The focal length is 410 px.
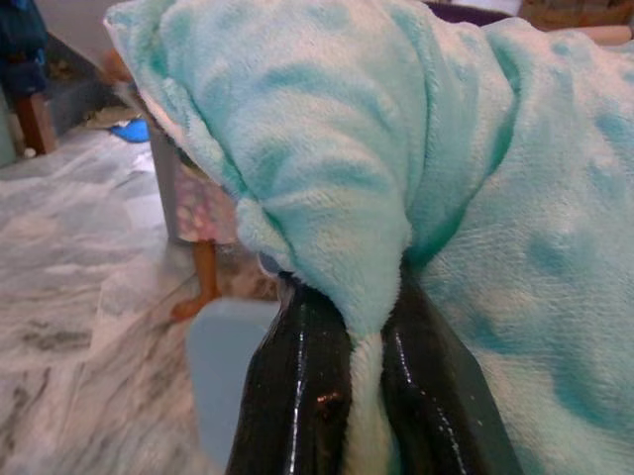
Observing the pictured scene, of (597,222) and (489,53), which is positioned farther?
(489,53)

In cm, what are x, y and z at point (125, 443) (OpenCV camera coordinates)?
(-43.8, 46.5, 90.5)

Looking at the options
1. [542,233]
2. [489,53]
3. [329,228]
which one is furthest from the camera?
[489,53]

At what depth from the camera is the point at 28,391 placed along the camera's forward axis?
0.980 meters

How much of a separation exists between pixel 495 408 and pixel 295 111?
0.061 m

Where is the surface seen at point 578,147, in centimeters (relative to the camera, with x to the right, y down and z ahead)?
(6.4, -2.3, 9.9)

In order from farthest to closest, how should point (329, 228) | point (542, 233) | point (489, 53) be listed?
1. point (489, 53)
2. point (542, 233)
3. point (329, 228)

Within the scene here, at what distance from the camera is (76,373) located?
1032 millimetres

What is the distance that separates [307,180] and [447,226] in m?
0.044

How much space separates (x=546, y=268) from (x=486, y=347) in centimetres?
2.1

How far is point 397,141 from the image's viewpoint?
0.082 metres

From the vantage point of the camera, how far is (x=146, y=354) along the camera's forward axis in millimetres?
1098

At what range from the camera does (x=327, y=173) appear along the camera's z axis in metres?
0.069

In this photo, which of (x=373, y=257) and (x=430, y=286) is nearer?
(x=373, y=257)

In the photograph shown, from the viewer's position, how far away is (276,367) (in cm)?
6.0

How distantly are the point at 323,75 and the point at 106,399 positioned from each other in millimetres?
1129

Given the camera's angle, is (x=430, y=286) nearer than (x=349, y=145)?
No

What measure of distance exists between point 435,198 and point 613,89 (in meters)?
0.063

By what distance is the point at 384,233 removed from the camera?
0.230 feet

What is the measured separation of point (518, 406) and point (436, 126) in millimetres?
62

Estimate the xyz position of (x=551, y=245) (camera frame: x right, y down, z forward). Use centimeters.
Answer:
(5.0, 0.2, 8.5)

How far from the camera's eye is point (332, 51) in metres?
0.082

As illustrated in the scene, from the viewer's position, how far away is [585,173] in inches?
3.74
